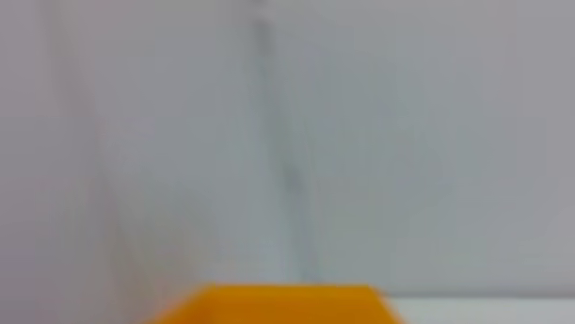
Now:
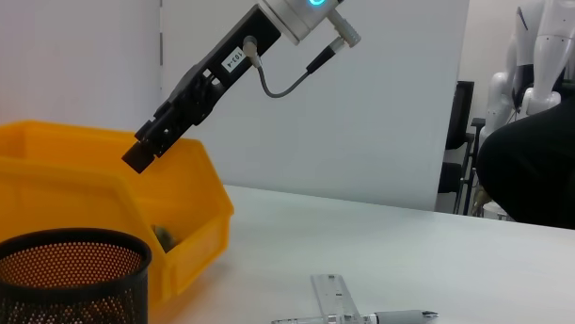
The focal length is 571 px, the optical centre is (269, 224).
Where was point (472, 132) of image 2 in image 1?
out of view
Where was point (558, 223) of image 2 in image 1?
out of view
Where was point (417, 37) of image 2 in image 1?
[526, 117]
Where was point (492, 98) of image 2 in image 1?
out of view
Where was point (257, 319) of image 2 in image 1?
out of view
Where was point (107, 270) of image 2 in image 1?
out of view
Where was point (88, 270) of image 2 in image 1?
out of view
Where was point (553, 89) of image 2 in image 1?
out of view
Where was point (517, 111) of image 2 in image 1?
out of view
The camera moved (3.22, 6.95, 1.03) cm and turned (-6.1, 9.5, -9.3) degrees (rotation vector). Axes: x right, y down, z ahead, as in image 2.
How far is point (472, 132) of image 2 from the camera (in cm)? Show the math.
Same point in image 1: out of view, so can't triangulate
Depth by eye ~ 259.9 cm
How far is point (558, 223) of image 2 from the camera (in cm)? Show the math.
Same point in image 1: out of view, so can't triangulate
Depth by eye ~ 104.2 cm
